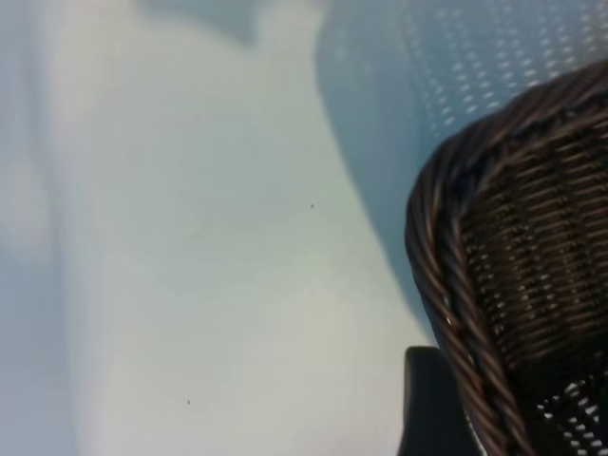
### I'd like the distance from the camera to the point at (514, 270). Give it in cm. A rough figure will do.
Estimated at 20 centimeters.

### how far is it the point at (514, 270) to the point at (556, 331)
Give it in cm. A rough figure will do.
4 centimeters or so.

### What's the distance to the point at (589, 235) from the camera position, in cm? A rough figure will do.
That's 20 centimeters.

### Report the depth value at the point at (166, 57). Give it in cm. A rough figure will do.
Around 19 centimeters.

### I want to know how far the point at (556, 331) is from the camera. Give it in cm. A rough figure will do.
That's 21 centimeters.

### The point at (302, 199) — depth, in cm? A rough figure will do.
Approximately 21 centimeters.

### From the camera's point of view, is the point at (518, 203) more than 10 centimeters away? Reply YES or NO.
YES.

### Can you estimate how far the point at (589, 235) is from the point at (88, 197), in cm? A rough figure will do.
Around 21 centimeters.

